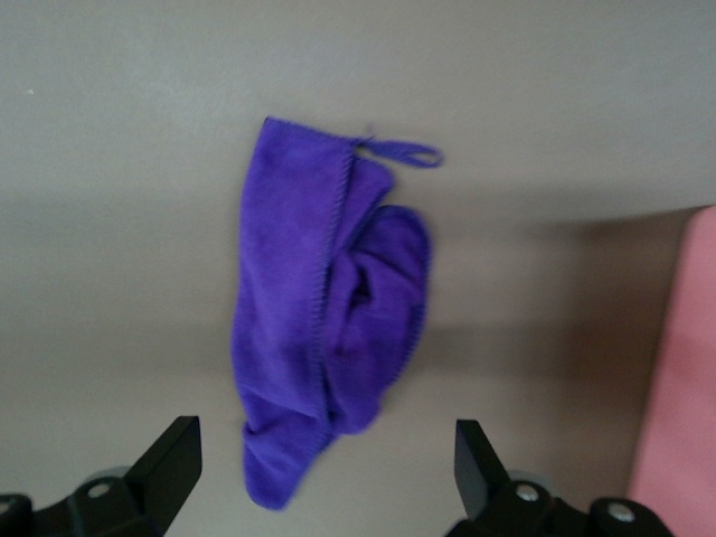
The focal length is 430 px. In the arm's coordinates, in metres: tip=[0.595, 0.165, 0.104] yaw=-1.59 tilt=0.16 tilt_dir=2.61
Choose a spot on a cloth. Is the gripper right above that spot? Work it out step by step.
Cloth: pixel (330, 324)
Where the gripper would land: (350, 344)
Gap right in the picture ≈ -0.011 m
Gap up in the picture ≈ 0.011 m
Picture right, in the arm's axes = (cos(yaw), sin(yaw)) = (cos(-1.59), sin(-1.59)) = (-0.019, -1.000)
Picture up, in the arm's axes = (-sin(yaw), cos(yaw)) = (1.000, -0.019)
Move = gap right × picture right + gap up × picture up = -0.011 × (-0.019, -1.000) + 0.011 × (1.000, -0.019) = (0.011, 0.011) m
Target = tip + move = (0.595, 0.165) + (0.011, 0.011) = (0.606, 0.176) m
Distance to move = √(0.011² + 0.011²) = 0.016 m
Lined up (within 0.02 m)? 0.016 < 0.02, so yes
